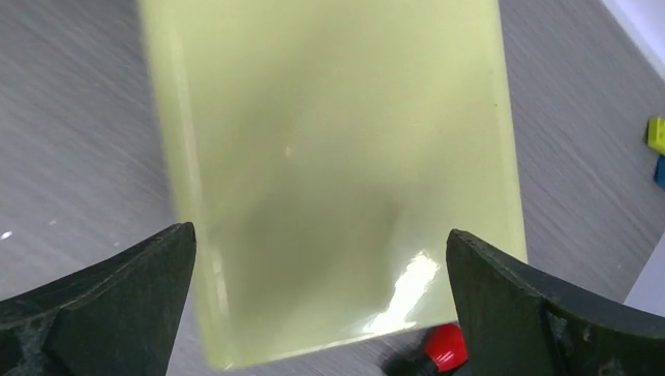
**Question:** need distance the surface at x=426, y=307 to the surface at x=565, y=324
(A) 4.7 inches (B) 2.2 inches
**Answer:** A

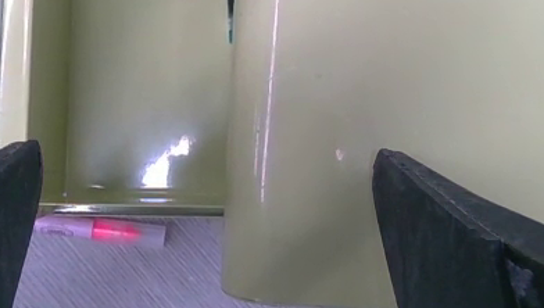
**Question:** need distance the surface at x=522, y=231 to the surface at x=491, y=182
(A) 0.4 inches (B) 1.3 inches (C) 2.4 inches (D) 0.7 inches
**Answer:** C

